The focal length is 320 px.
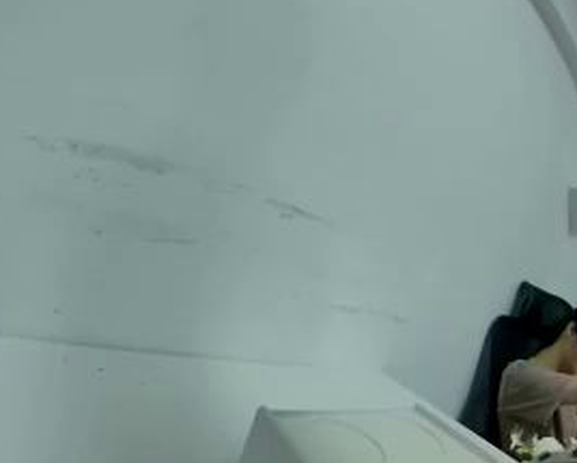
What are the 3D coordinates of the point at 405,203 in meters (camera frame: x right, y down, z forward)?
(0.260, -0.068, 0.721)

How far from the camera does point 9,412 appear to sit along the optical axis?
0.229 m

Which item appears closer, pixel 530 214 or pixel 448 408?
pixel 448 408

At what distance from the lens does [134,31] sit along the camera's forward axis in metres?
0.440

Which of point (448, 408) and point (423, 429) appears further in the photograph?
point (448, 408)

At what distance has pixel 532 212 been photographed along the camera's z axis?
1071 millimetres

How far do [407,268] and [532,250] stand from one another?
29.70 inches

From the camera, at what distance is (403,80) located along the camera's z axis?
0.687 meters

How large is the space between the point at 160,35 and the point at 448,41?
66.8 centimetres

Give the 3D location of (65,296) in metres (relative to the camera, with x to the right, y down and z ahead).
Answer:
(-0.329, 0.081, 0.418)

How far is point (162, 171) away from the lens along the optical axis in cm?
47.8

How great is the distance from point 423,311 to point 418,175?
34.4 centimetres

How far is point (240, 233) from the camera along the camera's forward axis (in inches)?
21.42

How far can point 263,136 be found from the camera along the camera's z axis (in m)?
0.549

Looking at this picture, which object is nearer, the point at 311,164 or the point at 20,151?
the point at 20,151

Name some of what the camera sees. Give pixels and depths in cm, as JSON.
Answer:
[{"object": "container", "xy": [375, 444], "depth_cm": 25.9}]

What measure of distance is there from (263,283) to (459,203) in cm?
58.1

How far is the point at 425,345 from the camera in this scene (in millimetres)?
828
